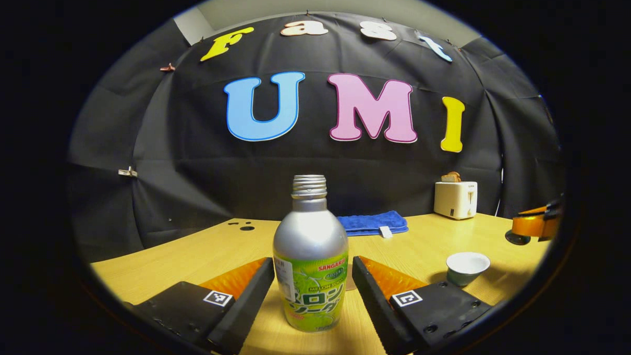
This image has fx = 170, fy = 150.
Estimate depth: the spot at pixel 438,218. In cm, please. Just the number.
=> 48.5
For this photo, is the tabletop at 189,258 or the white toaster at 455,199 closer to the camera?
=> tabletop
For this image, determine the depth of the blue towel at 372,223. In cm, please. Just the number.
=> 50.3
